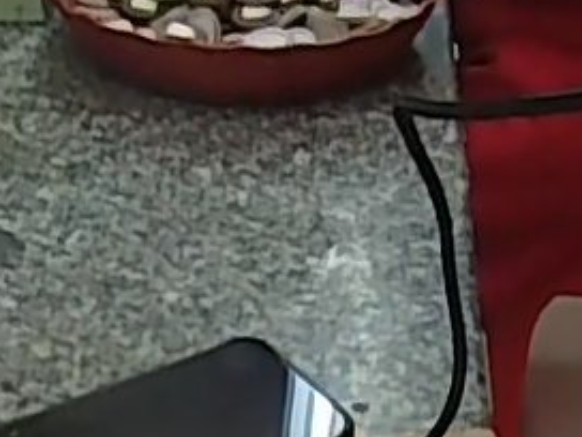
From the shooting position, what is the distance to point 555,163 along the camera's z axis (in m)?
1.05

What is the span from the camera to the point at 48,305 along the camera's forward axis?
56.4cm

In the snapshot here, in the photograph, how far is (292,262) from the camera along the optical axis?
590mm

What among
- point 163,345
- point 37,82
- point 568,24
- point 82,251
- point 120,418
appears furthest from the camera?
point 568,24

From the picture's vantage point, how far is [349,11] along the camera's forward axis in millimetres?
749

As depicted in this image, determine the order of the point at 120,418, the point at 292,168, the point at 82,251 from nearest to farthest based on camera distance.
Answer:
the point at 120,418 → the point at 82,251 → the point at 292,168

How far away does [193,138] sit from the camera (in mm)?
696

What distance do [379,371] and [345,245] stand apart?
0.09m

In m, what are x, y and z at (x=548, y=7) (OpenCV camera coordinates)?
(0.218, -0.178, 1.021)

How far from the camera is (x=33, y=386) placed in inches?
20.35

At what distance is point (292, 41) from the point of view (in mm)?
695

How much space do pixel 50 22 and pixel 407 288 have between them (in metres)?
0.36

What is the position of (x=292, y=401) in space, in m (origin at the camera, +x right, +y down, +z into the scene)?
(0.001, 0.075, 0.506)

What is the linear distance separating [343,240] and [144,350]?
0.12 m

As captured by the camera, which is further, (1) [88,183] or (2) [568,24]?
(2) [568,24]

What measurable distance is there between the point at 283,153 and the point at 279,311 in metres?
0.14

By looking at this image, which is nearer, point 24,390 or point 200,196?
point 24,390

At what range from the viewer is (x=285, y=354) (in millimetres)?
530

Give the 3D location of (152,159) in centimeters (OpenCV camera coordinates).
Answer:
(-7.4, -3.2, 67.6)

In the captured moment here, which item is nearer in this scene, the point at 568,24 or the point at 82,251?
the point at 82,251

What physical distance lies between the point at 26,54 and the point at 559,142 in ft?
1.51

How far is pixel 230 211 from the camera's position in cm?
62.9

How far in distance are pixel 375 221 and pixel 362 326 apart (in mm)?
86
